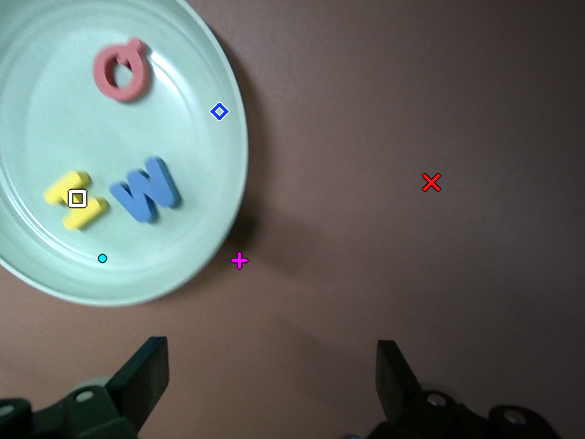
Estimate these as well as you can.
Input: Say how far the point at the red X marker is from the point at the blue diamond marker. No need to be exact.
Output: 0.13m
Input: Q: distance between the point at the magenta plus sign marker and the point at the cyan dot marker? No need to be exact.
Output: 0.09m
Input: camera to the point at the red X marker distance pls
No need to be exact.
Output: 0.21m
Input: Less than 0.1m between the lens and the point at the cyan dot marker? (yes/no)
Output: no
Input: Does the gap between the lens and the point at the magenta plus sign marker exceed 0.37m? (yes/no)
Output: no
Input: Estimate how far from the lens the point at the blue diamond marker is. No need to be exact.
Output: 0.21m
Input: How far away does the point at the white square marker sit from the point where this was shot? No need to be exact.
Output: 0.23m
